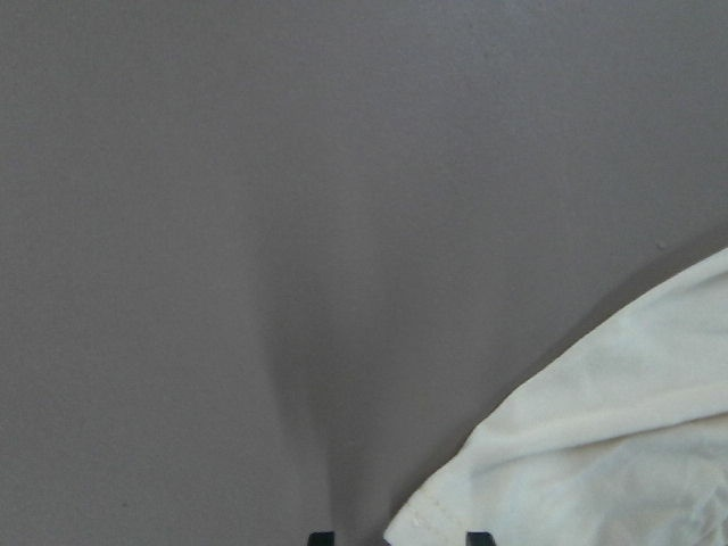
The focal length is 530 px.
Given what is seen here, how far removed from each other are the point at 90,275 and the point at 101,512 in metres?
0.07

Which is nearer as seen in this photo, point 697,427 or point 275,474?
point 275,474

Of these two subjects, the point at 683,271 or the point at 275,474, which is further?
the point at 683,271

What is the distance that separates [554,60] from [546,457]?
0.14 meters

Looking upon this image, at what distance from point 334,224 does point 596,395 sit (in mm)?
107

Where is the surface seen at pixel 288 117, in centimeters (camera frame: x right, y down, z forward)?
(-2.3, -4.9, 16.3)

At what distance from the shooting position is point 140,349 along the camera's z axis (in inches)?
6.06

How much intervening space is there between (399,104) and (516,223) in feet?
0.18

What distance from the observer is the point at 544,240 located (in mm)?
184

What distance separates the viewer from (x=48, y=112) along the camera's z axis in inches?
5.80

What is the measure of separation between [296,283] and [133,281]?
4.7 centimetres

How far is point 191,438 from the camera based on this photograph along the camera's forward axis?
0.16 meters

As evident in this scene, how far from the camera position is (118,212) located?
15.2 centimetres

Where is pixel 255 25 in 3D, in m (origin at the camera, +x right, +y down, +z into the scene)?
(-0.033, -0.076, 0.160)

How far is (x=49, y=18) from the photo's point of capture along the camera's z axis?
0.15 meters

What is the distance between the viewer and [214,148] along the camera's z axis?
158mm

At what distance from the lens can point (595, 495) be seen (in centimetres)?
18.2

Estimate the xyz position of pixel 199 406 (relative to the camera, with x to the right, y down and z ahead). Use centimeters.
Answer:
(-4.9, 3.9, 15.8)

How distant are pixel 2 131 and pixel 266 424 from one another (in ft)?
0.37

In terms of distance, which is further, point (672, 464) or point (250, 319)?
point (672, 464)

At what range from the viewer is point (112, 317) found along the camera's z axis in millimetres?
152
